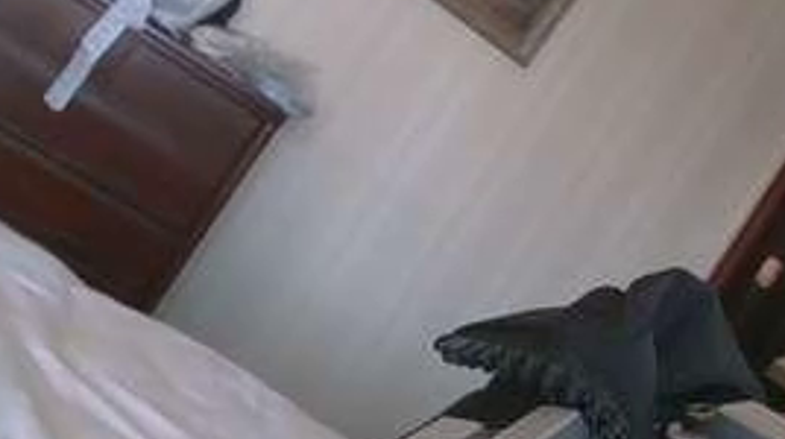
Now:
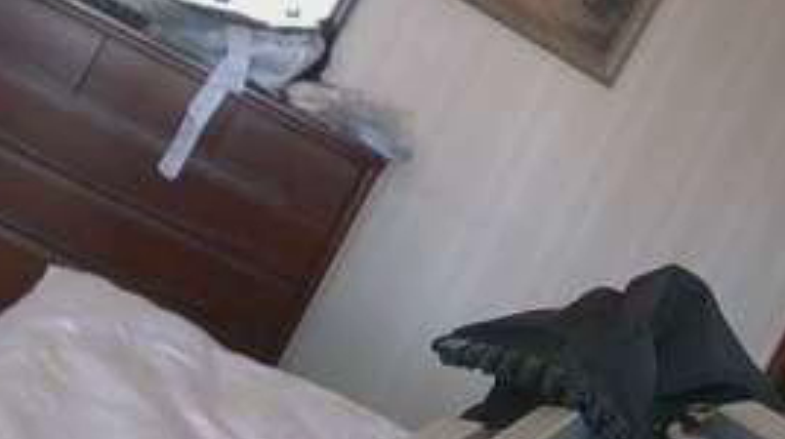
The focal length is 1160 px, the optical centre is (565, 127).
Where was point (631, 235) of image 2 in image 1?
[529, 218]
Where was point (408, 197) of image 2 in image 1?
[305, 156]
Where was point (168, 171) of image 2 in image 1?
[54, 102]
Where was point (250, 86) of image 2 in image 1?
[151, 24]
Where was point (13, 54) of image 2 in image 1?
out of view
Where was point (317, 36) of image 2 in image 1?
out of view
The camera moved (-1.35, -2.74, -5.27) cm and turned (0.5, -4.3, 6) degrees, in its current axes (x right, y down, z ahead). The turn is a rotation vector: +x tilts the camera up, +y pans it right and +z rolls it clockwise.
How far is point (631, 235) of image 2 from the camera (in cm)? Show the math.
Same point in image 1: (529, 218)
Lens distortion: small
With the camera's turn undone = (529, 218) rotated by (-0.5, 4.3, -6) degrees = (626, 227)
Disparity in y = 227 − 235 = -8 px, too small to triangulate
Depth by eye ≈ 381.7 cm
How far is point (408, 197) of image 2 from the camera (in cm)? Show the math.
Same point in image 1: (305, 156)
Lens distortion: small
With the camera's turn undone = (305, 156) rotated by (-0.5, 4.3, -6) degrees = (400, 188)
Disparity in y = 188 − 197 = -9 px, too small to triangulate
Depth by eye ≈ 359.3 cm
